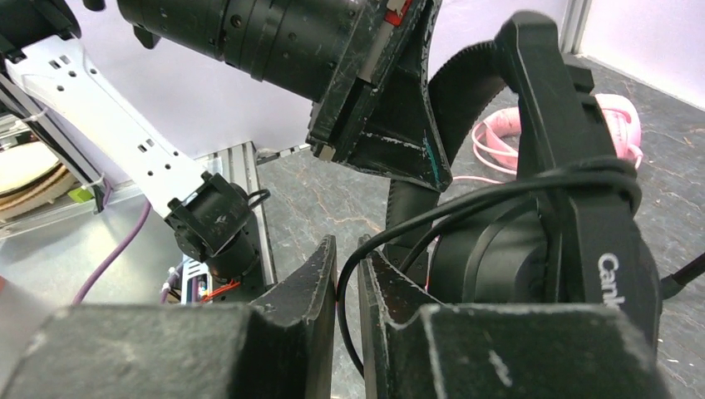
Which sits further from the lens, the point at (123,264) or the point at (129,145)?
point at (123,264)
camera to the point at (362,214) distance pls
I need it in centimeters. A rough figure will do. Number only.
53
How far back from the lens is the point at (101,173) (centimeters)? A rough figure will do. Number only.
67
